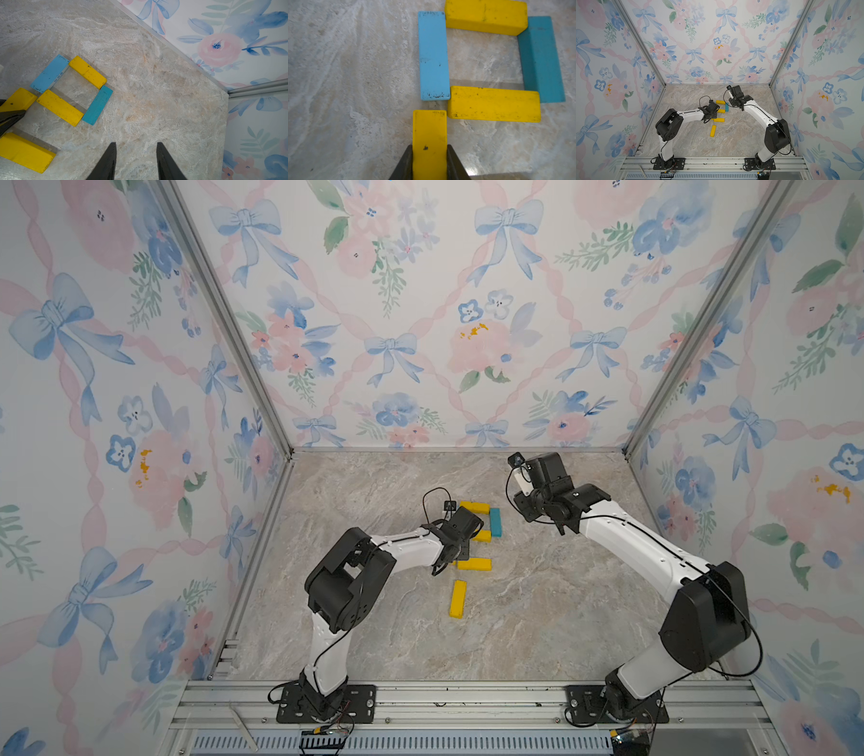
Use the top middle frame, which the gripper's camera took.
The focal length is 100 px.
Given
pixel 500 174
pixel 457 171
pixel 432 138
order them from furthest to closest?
1. pixel 500 174
2. pixel 432 138
3. pixel 457 171

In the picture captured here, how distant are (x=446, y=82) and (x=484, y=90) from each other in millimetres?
38

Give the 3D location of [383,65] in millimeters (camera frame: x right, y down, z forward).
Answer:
(-51, -27, 110)

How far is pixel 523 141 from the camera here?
0.364 feet

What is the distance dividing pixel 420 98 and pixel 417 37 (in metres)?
0.066

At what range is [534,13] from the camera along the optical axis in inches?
5.10

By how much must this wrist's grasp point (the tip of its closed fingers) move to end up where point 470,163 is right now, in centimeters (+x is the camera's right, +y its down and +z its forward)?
(4.2, 1.9, 1.0)

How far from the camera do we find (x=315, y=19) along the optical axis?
0.364 feet

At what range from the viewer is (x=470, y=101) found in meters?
0.097

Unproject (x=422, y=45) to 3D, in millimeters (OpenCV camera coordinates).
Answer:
(-8, -43, 101)

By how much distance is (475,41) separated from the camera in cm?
12.0

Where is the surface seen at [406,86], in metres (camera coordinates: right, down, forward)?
(-0.026, -0.005, 0.109)

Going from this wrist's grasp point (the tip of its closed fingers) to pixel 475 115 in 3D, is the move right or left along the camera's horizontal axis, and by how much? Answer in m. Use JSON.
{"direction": "right", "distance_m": 0.044}

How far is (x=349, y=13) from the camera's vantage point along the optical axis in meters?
0.114

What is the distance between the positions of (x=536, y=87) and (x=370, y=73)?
17.6 centimetres

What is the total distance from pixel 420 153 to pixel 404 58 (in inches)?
3.51

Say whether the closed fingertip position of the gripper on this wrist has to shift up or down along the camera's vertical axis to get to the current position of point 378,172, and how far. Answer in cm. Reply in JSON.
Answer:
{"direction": "down", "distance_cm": 2.4}

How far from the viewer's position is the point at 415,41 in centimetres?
11.6

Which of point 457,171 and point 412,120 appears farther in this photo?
point 412,120

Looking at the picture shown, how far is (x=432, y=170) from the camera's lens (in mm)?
81

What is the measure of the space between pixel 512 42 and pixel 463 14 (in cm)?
7.0

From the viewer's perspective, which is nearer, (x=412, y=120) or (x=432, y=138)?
(x=432, y=138)

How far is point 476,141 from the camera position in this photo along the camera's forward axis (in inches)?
4.25

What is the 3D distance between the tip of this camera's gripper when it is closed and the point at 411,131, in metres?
0.025

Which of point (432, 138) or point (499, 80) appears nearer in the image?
point (432, 138)

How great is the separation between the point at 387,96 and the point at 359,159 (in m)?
0.063

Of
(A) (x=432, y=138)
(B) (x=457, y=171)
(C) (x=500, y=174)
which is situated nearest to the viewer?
(B) (x=457, y=171)
